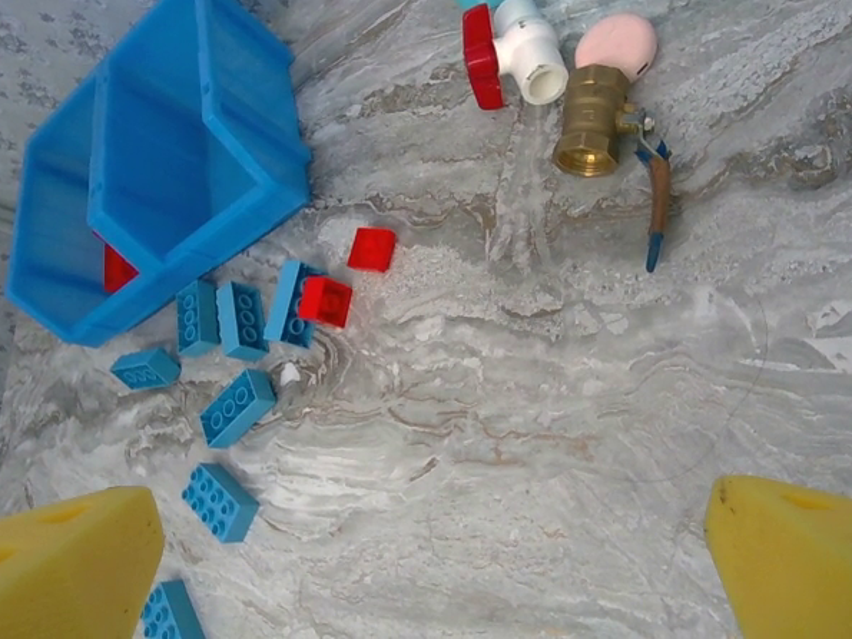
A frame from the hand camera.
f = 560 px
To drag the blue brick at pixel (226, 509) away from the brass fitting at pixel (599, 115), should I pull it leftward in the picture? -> yes
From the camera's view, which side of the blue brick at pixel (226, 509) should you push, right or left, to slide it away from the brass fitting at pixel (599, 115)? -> right
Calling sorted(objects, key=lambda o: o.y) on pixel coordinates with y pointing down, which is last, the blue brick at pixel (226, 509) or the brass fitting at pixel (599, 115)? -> the blue brick
